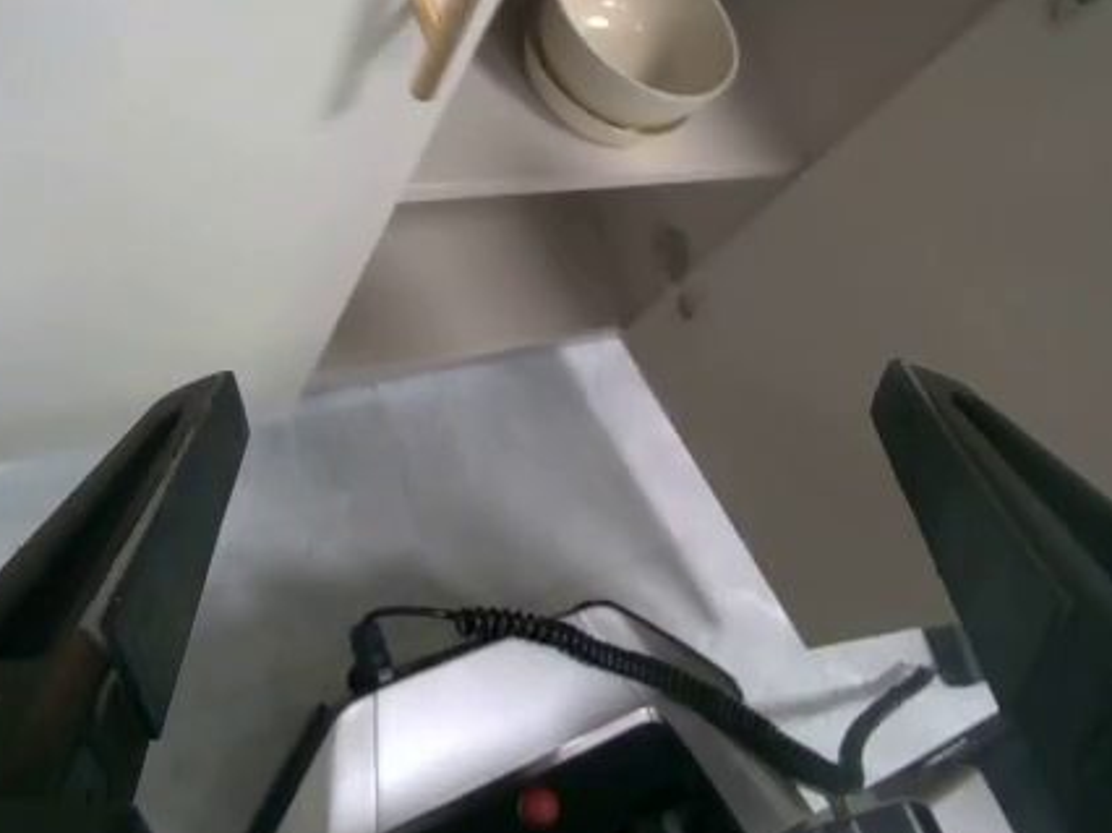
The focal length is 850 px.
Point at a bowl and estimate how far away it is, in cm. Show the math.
Location: (630, 37)
Endpoints: (525, 48), (737, 48)
Apparent size = 737 − 525 = 212 px
Physical size ≈ 15.5 cm
Distance = focal length × physical size ÷ apparent size = 850 × 15.5 ÷ 212 = 62.1 cm
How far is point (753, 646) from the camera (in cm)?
101.0
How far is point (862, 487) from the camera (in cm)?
75.1
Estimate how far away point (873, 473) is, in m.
0.736
